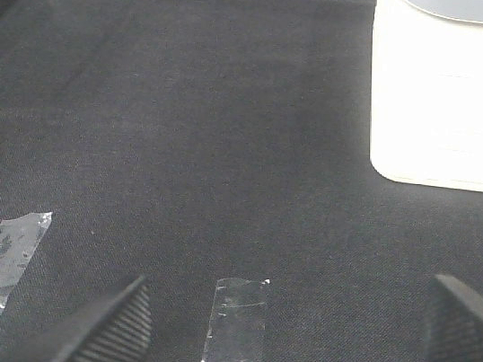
Would the hand remain short of the white bin at <467, 109> following a 0.17 m forward move along its axis?
Options: No | Yes
Yes

Aligning with the white bin at <467, 109>. Lateral correction? Vertical correction?
Options: left 0.15 m, up 0.00 m | right 0.15 m, up 0.00 m
right 0.15 m, up 0.00 m

